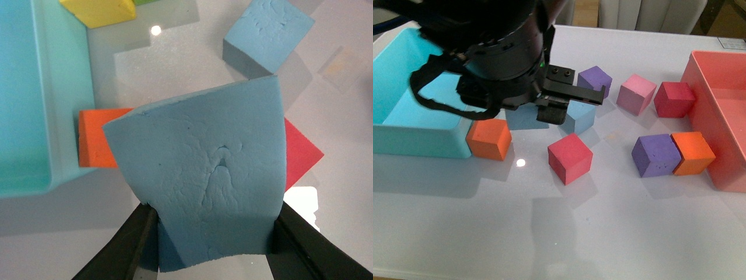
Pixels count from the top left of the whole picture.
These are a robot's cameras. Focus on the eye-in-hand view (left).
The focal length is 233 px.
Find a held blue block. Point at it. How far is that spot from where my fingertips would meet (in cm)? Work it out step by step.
Where the fingertips would meet: at (206, 192), depth ≈ 10.2 cm
Held blue block: at (200, 181), depth ≈ 8.2 cm
Forward = object depth - fingertip depth = 8.2 - 10.2 = -2.0 cm
Right of the fingertips ≈ -0.4 cm
Down from the fingertips ≈ -0.8 cm
Total distance = √(forward² + right² + down²) = √((-2.0)² + (-0.4)² + (-0.8)²) = 2.2 cm
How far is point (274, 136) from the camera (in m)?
0.077
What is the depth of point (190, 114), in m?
0.078
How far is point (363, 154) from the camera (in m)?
0.259
